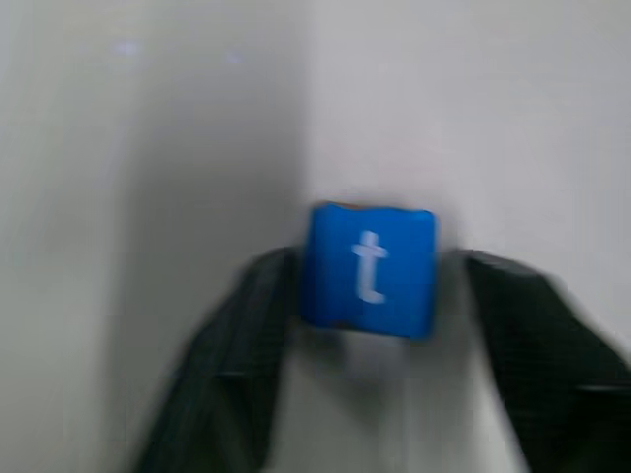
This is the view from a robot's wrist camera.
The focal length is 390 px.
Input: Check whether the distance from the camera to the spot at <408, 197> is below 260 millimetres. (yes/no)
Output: Yes.
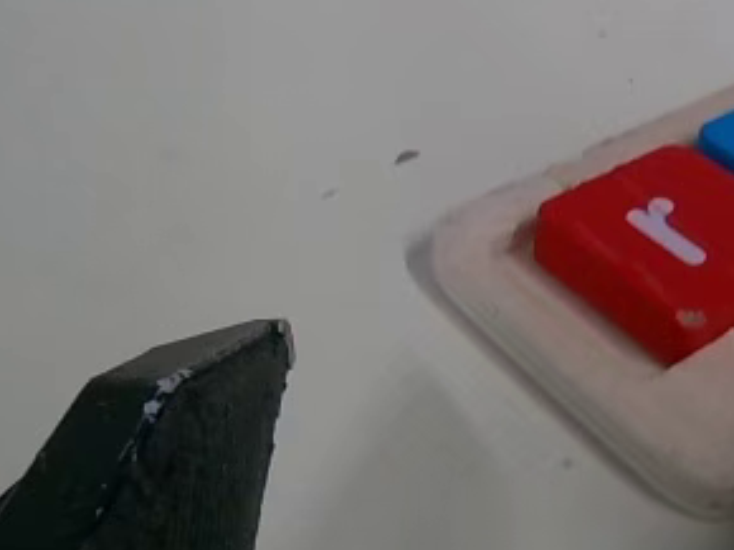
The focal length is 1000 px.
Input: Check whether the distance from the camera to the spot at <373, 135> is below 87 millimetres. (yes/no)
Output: No.
